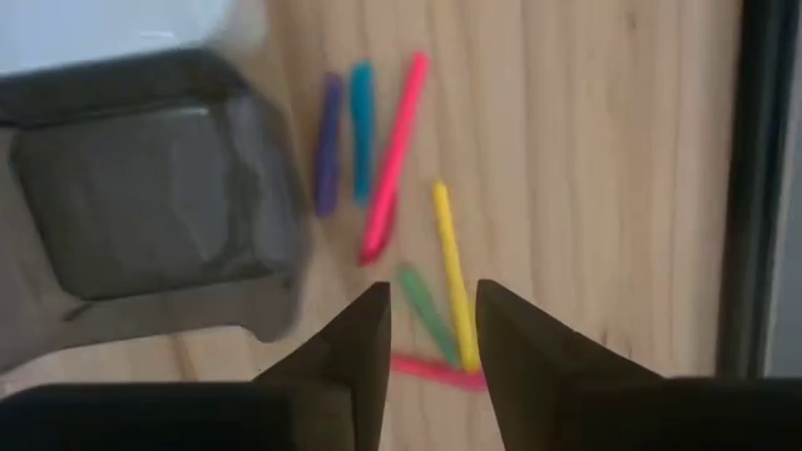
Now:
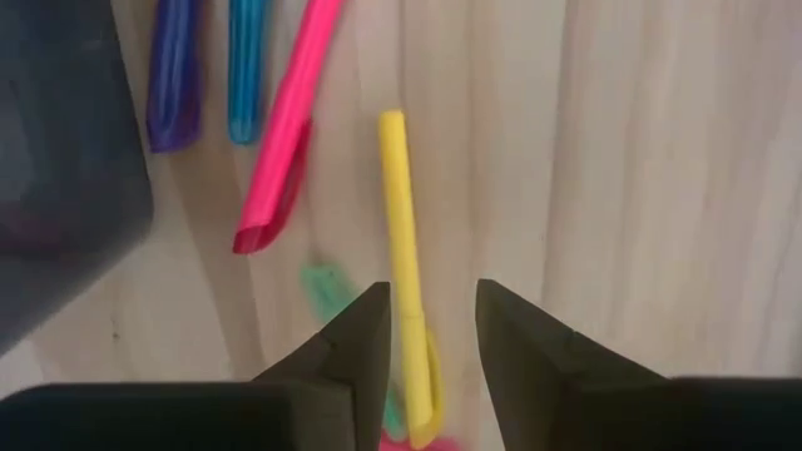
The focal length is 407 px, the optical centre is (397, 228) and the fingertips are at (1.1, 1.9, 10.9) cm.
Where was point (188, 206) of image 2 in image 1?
[331, 244]
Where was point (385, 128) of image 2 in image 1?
[436, 192]
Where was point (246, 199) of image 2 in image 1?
[363, 237]
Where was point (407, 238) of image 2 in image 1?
[453, 251]
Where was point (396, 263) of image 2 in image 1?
[447, 266]
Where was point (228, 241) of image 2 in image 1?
[353, 261]
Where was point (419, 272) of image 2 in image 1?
[460, 270]
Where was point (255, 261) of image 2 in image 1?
[369, 270]
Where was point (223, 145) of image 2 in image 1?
[351, 209]
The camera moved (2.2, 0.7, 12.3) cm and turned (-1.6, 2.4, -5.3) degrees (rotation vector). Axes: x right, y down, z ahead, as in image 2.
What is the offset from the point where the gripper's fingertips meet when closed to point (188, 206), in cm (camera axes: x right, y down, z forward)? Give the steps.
Match in image 1: (331, 244)
Lens distortion: small
Without the rotation = (331, 244) rotated by (1.6, -2.4, 5.3) degrees = (313, 226)
Shift in x = 313 - 188 = 125 px
Pixels from centre = 313 - 397 = -84 px
Depth = (focal length * move right - pixels from centre * move ahead) / shift = (407 * 2.2 - (-84) * 12.3) / 125 = (895.4 - (-1033.2)) / 125 = 1928.6 / 125 = 15.4 cm
Right of the camera = (x - centre x) * depth / focal length = (188 - 397) * 15.4 / 407 = -7.9 cm
Down from the camera = (y - centre y) * depth / focal length = (206 - 228) * 15.4 / 407 = -0.8 cm
Offset = (right, down, depth) - fingertips = (-7.9, -0.8, 15.4) - (1.1, 1.9, 10.9) = (-9.0, -2.7, 4.5) cm
Between the fingers? no
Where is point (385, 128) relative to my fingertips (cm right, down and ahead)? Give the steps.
Match in image 1: (436, 192)
Lens distortion: small
Without the rotation = (436, 192) rotated by (1.6, -2.4, 5.3) degrees = (423, 184)
Shift in y = 184 - 128 = 56 px
Pixels from centre = 184 - 228 = -44 px
Depth = (focal length * move down - pixels from centre * move ahead) / shift = (407 * 0.7 - (-44) * 12.3) / 56 = (284.9 - (-541.2)) / 56 = 826.1 / 56 = 14.8 cm
Right of the camera = (x - centre x) * depth / focal length = (385 - 397) * 14.8 / 407 = -0.4 cm
Down from the camera = (y - centre y) * depth / focal length = (128 - 228) * 14.8 / 407 = -3.6 cm
Offset = (right, down, depth) - fingertips = (-0.4, -3.6, 14.8) - (1.1, 1.9, 10.9) = (-1.5, -5.5, 3.9) cm
Between the fingers? no
